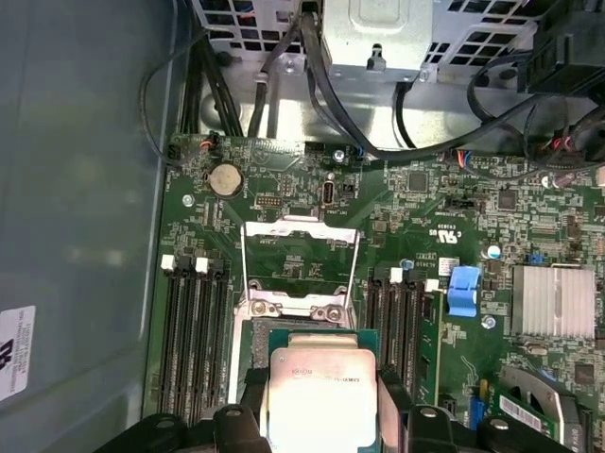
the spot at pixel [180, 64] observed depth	25.2 centimeters.
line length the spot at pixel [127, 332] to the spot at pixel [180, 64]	17.5 centimeters.
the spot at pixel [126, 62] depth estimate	18.6 centimeters.
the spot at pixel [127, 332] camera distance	20.9 centimeters.
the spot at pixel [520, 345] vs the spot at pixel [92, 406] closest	The spot at pixel [92, 406].
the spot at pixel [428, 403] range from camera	20.6 centimeters.
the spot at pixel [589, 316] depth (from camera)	22.0 centimeters.
